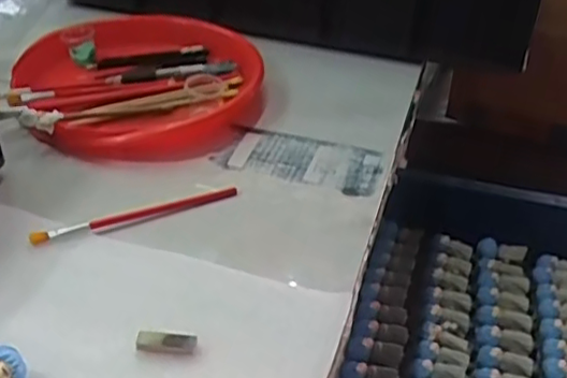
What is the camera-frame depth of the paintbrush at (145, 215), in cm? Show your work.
Opposite edges: (28, 240), (238, 192)
True size parallel to the image plane ≈ 16.7 cm
Size in pixels = √((238 - 28)² + (240 - 192)²) = 215 px
Focal length ≈ 670 px
Distance = focal length × true size / size in pixels = 670 × 16.7 / 215 = 52.0 cm
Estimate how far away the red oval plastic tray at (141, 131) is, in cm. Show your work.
Opposite edges: (10, 84), (263, 84)
True size parallel to the image plane ≈ 26.3 cm
Size in pixels = 263 - 10 = 253 px
Distance = focal length × true size / size in pixels = 670 × 26.3 / 253 = 69.6 cm
